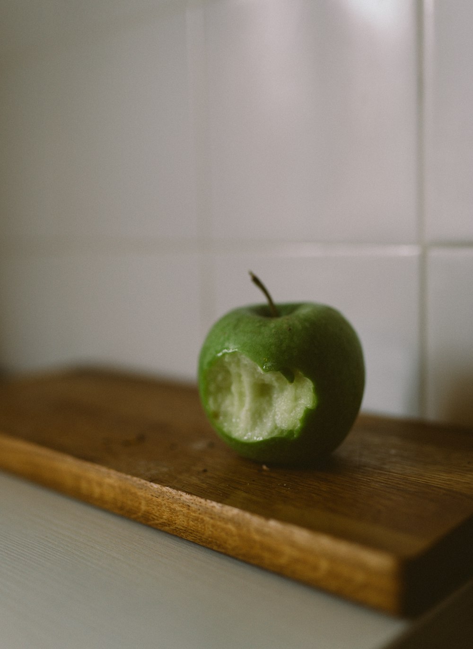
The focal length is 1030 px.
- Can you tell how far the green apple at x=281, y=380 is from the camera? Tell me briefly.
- The green apple at x=281, y=380 lies at roughly 45.8 centimeters from the camera.
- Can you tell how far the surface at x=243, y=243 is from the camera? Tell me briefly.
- The surface at x=243, y=243 lies at roughly 61.5 centimeters from the camera.
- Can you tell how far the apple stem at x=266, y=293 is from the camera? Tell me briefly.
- The apple stem at x=266, y=293 lies at roughly 47.7 centimeters from the camera.
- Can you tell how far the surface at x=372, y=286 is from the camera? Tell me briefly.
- The surface at x=372, y=286 lies at roughly 55.4 centimeters from the camera.
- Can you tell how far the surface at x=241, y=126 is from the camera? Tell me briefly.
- The surface at x=241, y=126 lies at roughly 60.1 centimeters from the camera.
